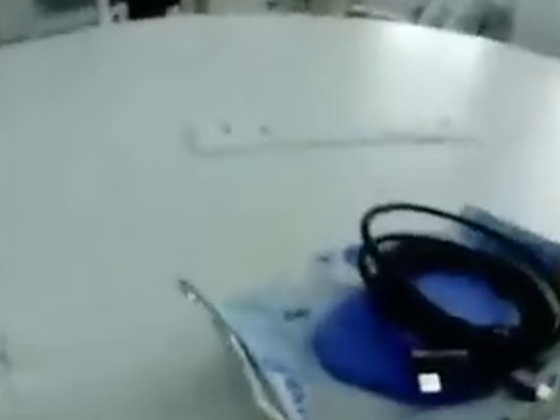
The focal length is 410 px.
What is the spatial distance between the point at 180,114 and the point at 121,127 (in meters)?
0.058

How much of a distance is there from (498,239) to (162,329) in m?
0.191

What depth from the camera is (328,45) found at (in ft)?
2.096

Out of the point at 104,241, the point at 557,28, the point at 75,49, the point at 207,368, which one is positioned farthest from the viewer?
the point at 557,28

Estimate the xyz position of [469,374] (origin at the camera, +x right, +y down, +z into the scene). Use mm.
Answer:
(71, 60, 135)

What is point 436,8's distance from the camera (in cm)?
191.7

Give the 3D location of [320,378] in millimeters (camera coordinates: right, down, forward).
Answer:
(15, 61, 142)

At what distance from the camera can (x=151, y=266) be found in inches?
8.68

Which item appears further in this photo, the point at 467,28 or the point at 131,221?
the point at 467,28

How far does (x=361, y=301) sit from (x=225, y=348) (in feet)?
0.218

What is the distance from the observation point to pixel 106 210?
0.852ft

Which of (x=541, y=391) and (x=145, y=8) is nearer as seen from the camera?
(x=541, y=391)

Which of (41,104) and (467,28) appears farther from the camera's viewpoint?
(467,28)

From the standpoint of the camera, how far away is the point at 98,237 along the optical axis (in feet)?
0.781

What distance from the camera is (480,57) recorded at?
76.5cm

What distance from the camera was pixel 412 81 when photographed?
0.527m

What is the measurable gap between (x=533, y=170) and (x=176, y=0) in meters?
2.406

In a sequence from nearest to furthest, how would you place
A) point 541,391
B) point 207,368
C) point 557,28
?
point 541,391, point 207,368, point 557,28

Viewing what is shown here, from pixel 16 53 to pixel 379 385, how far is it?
2.712 feet

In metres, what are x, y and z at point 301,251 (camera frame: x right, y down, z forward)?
(0.012, 0.023, 0.238)

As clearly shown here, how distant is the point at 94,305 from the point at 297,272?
111 millimetres

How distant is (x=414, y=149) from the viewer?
0.356 metres

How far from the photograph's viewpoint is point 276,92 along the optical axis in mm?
437
